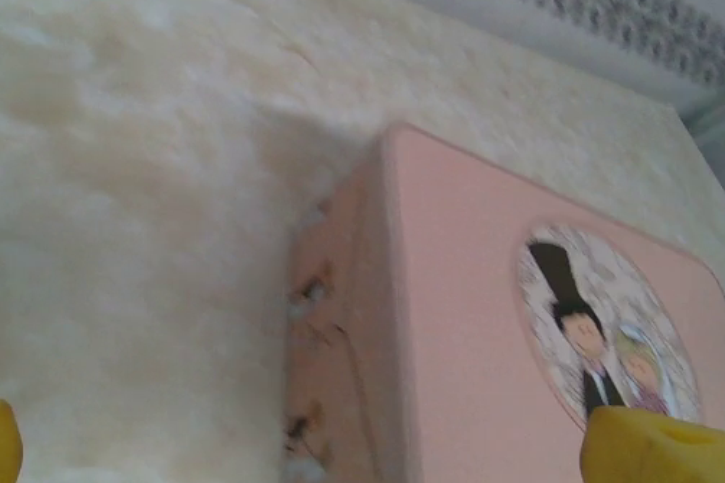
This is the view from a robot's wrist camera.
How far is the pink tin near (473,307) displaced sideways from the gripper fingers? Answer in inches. right 2.6 in
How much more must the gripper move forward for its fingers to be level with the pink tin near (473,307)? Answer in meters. approximately 0.109 m
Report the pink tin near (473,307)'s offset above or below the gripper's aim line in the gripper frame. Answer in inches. down 1.9 in
